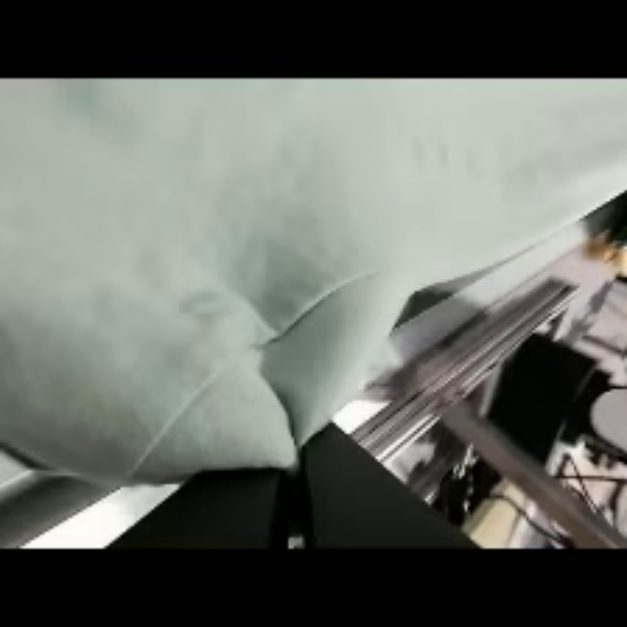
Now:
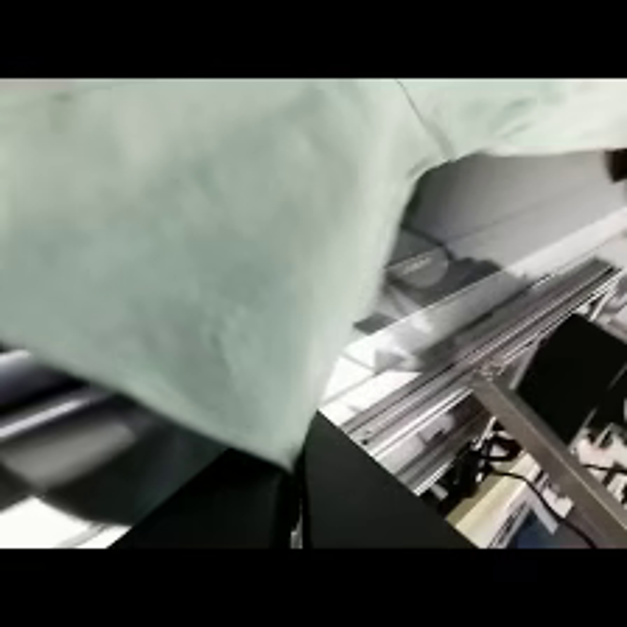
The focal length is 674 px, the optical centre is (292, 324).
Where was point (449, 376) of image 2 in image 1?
[416, 404]
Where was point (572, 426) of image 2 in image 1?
[547, 442]
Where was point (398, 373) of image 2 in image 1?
[370, 402]
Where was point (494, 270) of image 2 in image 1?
[447, 295]
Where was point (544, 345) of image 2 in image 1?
[510, 366]
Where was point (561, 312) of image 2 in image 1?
[521, 332]
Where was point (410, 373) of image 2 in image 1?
[380, 402]
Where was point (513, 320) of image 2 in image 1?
[474, 345]
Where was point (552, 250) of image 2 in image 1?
[501, 274]
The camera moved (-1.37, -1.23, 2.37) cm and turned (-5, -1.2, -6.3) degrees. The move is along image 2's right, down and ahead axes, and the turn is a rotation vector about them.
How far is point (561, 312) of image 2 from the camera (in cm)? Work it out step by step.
Same point in image 1: (521, 332)
Lens distortion: small
Without the rotation = (521, 332) rotated by (5, 1.2, 6.3) degrees = (538, 299)
Shift in x = 538 − 561 = -23 px
Pixels from centre = 538 − 292 = 246 px
Depth = (focal length × move right − pixels from centre × move ahead) ÷ shift = (674 × (-1.37) − 246 × 2.37) ÷ (-23) = (-923.38 − 583.02) ÷ (-23) = -1506.4 ÷ (-23) = 65.5 cm
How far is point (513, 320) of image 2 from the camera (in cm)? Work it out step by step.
Same point in image 1: (474, 345)
Lens distortion: small
Without the rotation = (474, 345) rotated by (5, 1.2, 6.3) degrees = (489, 307)
Shift in x = 489 − 513 = -24 px
Pixels from centre = 489 − 292 = 197 px
Depth = (focal length × move right − pixels from centre × move ahead) ÷ shift = (674 × (-1.37) − 197 × 2.37) ÷ (-24) = (-923.38 − 466.89) ÷ (-24) = -1390.27 ÷ (-24) = 57.9 cm
